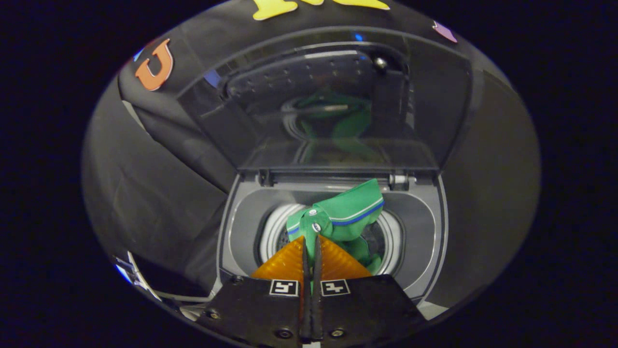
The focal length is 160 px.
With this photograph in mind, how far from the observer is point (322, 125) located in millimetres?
165

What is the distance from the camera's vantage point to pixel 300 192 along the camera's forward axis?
23.1 cm

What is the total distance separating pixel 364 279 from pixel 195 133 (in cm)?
80.4

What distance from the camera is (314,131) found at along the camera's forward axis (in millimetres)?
174

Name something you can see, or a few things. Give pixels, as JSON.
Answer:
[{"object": "open grey top-loading washing machine", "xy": [425, 226]}]

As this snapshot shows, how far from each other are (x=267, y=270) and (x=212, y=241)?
80.2cm

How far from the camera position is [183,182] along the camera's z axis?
0.60 meters

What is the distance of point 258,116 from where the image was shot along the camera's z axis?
16.3 cm

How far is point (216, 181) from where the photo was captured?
83.4 centimetres

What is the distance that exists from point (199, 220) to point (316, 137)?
34.41 inches

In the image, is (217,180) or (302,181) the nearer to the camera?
(302,181)

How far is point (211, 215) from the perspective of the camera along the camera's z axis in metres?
0.77

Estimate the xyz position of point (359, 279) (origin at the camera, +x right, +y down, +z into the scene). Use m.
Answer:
(0.025, 0.064, 0.063)

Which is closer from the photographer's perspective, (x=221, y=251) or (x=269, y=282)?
(x=269, y=282)

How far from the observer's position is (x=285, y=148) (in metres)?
0.20

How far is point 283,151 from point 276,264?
0.540 ft

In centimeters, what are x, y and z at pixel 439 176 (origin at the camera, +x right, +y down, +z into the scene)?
(19.9, 0.1, 18.6)

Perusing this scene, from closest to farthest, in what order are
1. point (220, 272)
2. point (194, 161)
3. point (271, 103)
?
point (271, 103) < point (220, 272) < point (194, 161)
